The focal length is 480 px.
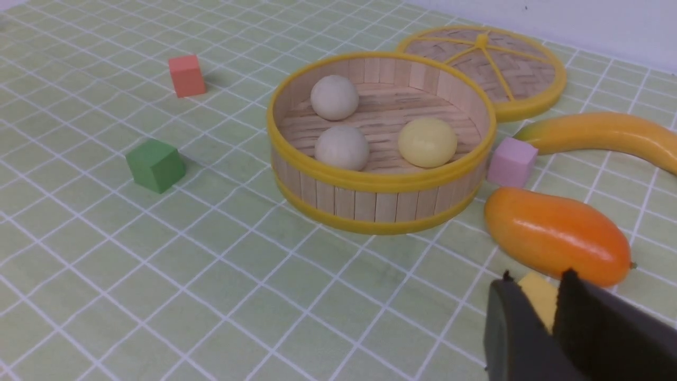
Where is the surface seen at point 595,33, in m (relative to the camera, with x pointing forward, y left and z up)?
(0.684, -0.350, 0.236)

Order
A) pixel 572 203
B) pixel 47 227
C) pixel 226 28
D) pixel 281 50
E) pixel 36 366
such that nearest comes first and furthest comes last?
pixel 36 366 < pixel 572 203 < pixel 47 227 < pixel 281 50 < pixel 226 28

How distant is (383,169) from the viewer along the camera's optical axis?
18.14 inches

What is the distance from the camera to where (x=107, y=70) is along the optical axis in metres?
0.643

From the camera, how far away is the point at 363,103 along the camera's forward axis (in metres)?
0.539

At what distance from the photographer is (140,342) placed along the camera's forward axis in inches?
14.05

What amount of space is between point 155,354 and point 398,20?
598 millimetres

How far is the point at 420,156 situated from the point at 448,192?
47mm

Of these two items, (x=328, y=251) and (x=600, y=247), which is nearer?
(x=600, y=247)

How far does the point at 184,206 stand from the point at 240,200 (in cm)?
5.3

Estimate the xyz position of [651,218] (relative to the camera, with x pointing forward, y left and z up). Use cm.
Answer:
(45.0, -28.3, -1.8)

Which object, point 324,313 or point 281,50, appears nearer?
point 324,313

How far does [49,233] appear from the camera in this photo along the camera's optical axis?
434 millimetres

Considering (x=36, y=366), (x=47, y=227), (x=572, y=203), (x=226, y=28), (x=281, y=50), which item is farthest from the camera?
(x=226, y=28)

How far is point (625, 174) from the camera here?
495 millimetres

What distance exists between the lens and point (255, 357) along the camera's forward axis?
1.142ft

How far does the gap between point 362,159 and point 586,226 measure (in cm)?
19.2

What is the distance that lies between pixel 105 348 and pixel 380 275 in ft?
0.704

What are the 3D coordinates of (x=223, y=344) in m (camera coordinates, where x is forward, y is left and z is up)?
(0.356, 0.093, -0.107)

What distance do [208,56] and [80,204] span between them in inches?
11.70

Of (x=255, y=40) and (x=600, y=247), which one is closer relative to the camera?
(x=600, y=247)

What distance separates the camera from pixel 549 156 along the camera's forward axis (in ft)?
1.690

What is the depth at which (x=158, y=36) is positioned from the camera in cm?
71.4
